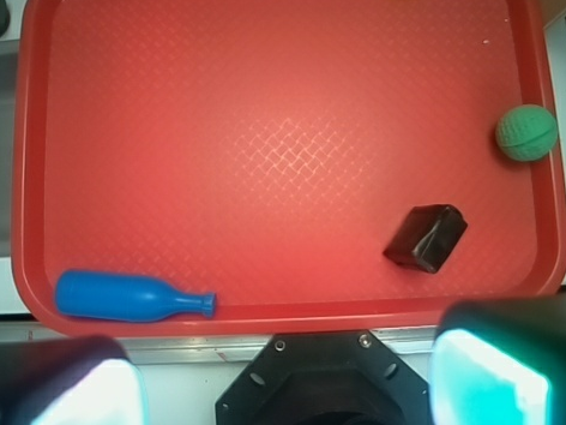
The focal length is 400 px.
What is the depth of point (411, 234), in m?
0.271
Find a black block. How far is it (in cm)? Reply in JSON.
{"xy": [423, 237], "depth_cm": 25.5}
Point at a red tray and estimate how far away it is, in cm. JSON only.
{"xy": [264, 117], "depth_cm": 30.1}
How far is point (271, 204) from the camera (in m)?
0.295
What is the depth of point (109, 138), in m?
0.298
